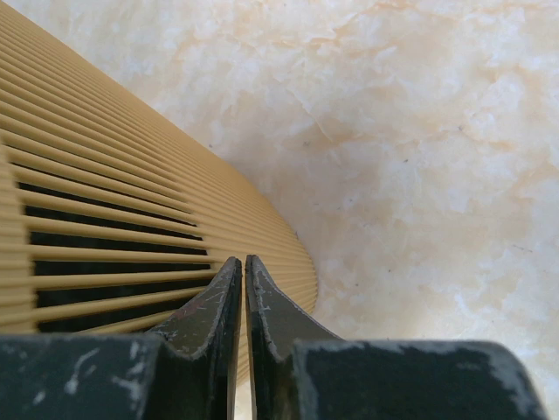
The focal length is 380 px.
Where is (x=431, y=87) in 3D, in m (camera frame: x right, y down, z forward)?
(0.125, -0.101, 0.320)

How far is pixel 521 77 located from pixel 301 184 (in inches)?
7.40

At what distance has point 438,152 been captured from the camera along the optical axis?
0.31 meters

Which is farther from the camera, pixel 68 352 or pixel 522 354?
pixel 522 354

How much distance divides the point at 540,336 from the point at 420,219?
0.370ft

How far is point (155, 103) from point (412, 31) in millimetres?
269

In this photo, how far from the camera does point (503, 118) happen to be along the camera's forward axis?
300mm

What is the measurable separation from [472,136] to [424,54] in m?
0.08

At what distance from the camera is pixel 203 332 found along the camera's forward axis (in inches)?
3.02

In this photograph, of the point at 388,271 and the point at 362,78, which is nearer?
the point at 388,271

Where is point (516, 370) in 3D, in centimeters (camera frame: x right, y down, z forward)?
(2.0, 1.4, 3.4)

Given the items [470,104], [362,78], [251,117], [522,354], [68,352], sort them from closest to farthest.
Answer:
1. [68,352]
2. [522,354]
3. [470,104]
4. [362,78]
5. [251,117]

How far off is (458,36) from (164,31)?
30.4 centimetres

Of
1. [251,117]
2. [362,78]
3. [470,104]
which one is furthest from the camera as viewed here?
[251,117]

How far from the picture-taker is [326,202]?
13.28 inches

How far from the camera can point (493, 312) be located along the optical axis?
285mm

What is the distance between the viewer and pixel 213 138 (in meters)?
0.38

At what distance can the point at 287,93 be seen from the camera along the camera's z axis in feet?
1.19

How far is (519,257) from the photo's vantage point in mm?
285

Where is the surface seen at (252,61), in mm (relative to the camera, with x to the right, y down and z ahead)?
(-28, -149, 380)

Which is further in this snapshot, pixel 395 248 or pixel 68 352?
pixel 395 248

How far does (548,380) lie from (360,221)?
16.8 cm

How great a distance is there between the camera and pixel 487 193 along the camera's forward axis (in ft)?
0.97
